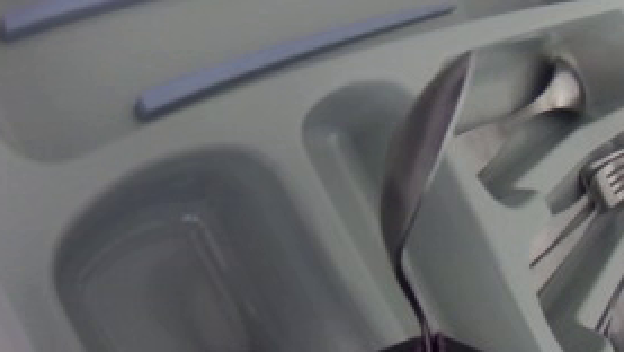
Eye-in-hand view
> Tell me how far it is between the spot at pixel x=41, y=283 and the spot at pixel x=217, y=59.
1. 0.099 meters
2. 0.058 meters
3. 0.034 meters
1
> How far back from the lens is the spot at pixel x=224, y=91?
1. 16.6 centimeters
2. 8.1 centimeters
1
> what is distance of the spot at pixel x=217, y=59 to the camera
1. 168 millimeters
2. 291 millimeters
1
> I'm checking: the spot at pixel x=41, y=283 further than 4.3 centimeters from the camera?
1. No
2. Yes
2
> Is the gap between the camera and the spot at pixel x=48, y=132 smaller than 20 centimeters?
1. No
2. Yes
2
